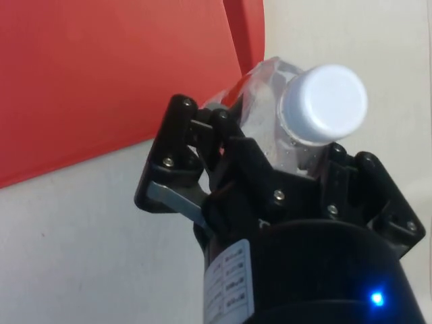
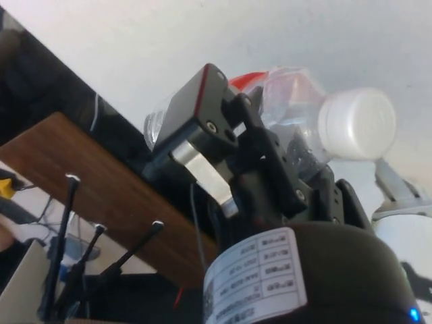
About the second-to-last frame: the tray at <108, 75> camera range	17.7 in.
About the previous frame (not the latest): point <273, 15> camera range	18.1 in.
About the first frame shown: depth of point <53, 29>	16.7 in.
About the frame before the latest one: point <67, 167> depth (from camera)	18.7 in.
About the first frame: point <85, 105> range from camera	17.9 in.
